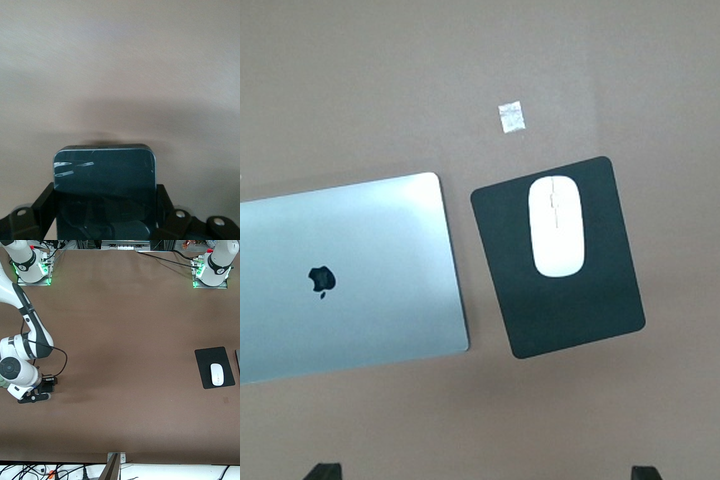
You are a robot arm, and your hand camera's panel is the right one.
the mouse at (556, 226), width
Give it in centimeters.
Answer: 6.0 cm, roughly.
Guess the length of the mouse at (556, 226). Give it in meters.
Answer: 0.113 m.
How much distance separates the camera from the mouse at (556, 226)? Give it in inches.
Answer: Somewhere near 21.9 in.
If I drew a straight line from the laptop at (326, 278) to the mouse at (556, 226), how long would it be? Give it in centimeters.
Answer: Close to 27.2 cm.
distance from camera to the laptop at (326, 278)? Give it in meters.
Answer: The depth is 0.561 m.
